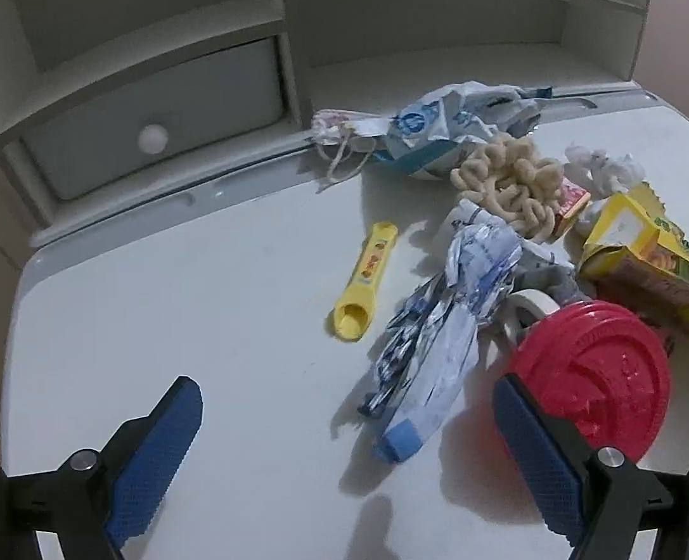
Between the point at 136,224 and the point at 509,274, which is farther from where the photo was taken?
the point at 136,224

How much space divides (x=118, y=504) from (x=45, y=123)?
30.9 cm

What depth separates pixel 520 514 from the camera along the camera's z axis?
0.14m

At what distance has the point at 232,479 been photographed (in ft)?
0.52

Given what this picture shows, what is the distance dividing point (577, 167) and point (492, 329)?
0.17m

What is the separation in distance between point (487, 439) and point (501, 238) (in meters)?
0.10

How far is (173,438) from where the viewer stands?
0.09 metres

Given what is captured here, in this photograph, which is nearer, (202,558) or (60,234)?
(202,558)

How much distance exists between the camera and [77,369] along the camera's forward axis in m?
0.19

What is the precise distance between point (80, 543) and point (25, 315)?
0.26 metres

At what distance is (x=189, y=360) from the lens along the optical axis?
0.20 metres

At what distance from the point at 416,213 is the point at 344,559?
20.5 centimetres

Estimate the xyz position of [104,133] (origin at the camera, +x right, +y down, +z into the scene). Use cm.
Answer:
(-19.7, -12.0, 26.1)

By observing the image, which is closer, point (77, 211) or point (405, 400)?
point (405, 400)

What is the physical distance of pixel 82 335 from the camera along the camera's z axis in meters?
0.21

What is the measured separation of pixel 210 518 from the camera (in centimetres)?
14.6

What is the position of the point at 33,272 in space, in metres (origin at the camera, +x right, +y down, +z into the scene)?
(-0.254, -0.005, 0.245)

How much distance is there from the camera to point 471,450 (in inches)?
6.28

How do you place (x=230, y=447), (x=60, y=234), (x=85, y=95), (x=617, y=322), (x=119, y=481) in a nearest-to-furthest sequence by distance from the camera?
(x=119, y=481) → (x=617, y=322) → (x=230, y=447) → (x=85, y=95) → (x=60, y=234)

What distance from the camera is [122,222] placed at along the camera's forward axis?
0.27m

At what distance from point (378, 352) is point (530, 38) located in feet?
1.85

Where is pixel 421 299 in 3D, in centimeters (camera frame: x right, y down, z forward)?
(3.6, 0.9, 17.8)

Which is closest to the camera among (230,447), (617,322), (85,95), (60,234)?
(617,322)
